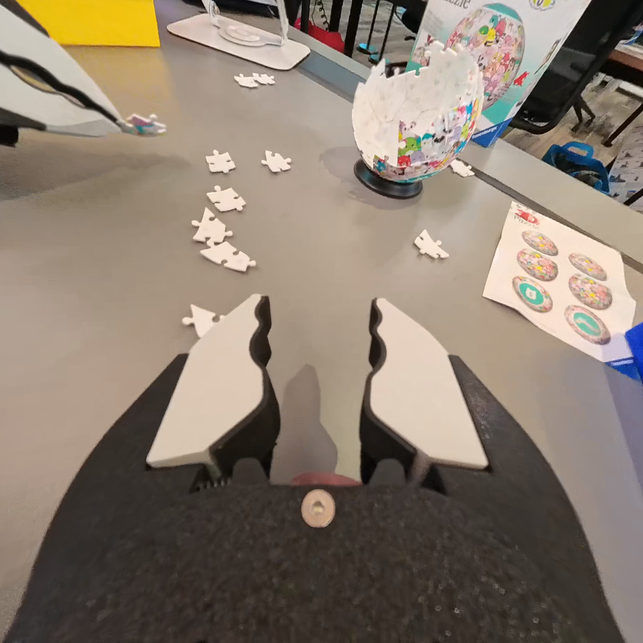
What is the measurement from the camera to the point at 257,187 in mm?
287

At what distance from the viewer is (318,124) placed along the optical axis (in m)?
0.39

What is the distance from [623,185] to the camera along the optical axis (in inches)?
62.85

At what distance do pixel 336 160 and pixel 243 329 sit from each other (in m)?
0.33

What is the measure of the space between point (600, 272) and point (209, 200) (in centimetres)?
45.0

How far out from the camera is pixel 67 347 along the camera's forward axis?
16.7cm

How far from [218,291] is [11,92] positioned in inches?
7.31

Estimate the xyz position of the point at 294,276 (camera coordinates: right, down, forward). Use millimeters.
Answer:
(-23, -38, 231)

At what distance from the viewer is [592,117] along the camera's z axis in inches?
115.89

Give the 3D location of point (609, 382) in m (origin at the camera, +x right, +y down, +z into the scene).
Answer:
(0.248, 0.053, 0.233)

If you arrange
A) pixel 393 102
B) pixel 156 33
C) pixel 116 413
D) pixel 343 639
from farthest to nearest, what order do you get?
pixel 156 33, pixel 393 102, pixel 116 413, pixel 343 639

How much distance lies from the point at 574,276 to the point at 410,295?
0.687 ft

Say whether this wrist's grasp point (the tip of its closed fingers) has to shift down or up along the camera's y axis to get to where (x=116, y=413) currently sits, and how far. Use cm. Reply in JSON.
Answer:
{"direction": "down", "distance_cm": 6.3}

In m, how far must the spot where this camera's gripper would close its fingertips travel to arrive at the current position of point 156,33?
0.56

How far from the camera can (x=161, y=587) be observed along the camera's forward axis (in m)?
0.04

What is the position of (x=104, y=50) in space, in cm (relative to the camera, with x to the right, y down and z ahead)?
(-31.2, -39.0, 38.8)

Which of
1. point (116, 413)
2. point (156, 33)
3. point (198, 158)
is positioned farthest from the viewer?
point (156, 33)

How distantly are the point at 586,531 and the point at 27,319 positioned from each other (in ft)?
1.23

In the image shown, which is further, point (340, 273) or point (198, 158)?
point (198, 158)

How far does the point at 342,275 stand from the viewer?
24.3 cm

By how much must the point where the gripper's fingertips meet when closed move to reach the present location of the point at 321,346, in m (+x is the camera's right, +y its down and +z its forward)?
(0.001, 0.029, 0.058)

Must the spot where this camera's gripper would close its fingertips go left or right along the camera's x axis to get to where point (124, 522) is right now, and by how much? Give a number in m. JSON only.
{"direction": "left", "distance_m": 0.036}

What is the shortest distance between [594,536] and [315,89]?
622 millimetres

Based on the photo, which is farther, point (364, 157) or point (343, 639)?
point (364, 157)

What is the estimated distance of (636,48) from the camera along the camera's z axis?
145.1cm

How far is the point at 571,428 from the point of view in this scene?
0.20 metres

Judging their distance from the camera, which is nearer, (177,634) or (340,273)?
(177,634)
